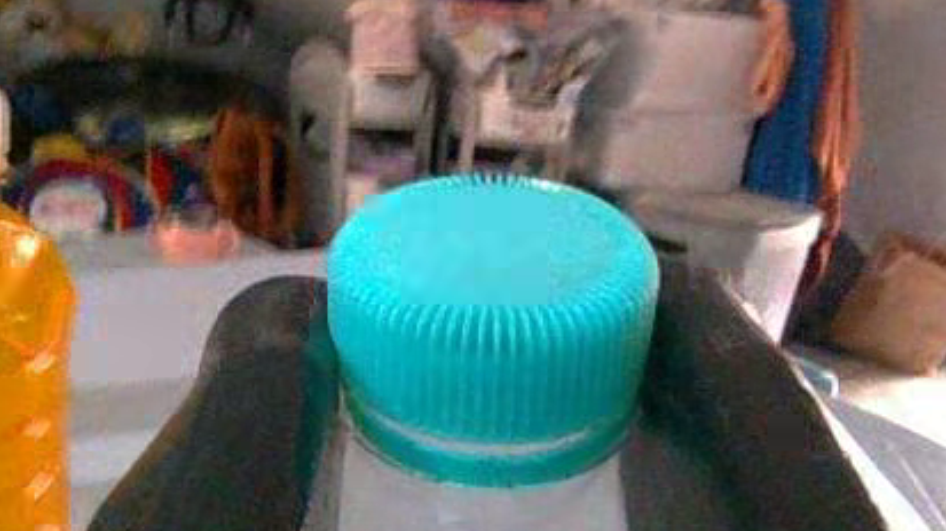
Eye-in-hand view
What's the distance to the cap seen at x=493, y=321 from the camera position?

7.4 cm.

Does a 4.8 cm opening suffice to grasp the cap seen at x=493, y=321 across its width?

Yes.

